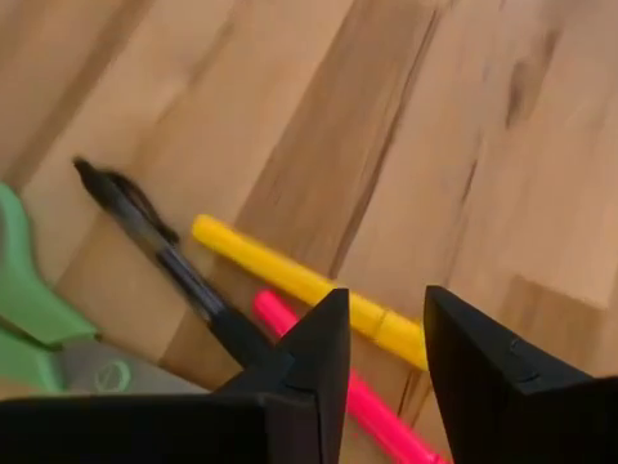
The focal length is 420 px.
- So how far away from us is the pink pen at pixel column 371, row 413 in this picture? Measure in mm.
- 125 mm
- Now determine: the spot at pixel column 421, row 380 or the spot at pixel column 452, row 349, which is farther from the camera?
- The spot at pixel column 421, row 380
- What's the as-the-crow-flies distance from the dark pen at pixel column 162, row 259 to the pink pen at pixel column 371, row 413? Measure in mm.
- 88 mm
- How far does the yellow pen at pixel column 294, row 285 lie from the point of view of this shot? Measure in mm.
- 139 mm
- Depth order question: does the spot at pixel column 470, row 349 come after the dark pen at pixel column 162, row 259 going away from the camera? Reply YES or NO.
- NO
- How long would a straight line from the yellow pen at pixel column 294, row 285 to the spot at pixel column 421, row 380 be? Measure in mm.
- 51 mm
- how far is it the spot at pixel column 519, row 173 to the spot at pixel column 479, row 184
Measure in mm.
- 15 mm
